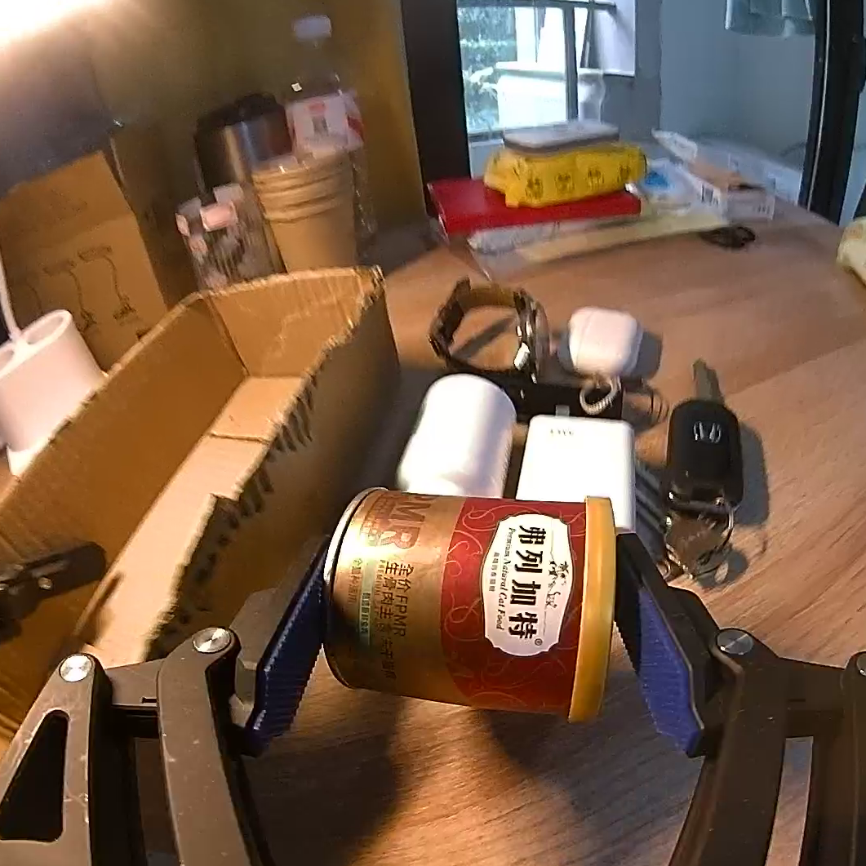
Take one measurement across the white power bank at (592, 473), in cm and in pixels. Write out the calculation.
Real size ≈ 4.6 cm
Endpoints: (521, 468), (635, 477)
Size in the image = √((635 − 521)² + (477 − 468)²) = 114 px
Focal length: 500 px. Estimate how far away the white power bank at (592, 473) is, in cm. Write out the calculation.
Depth = focal length × real size ÷ size in the image = 500 × 4.6 ÷ 114 = 20.2 cm
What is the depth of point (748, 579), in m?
0.174
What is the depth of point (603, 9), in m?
1.710
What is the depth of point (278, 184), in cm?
30.4
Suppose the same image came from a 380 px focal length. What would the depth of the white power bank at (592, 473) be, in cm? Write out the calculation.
Depth = focal length × real size ÷ size in the image = 380 × 4.6 ÷ 114 = 15.3 cm
